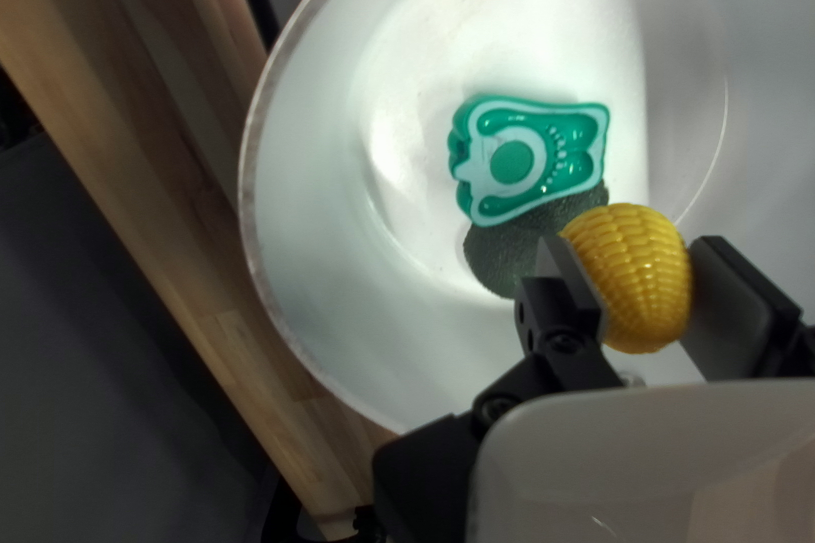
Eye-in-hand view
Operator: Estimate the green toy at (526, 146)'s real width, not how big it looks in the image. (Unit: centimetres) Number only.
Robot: 6.0
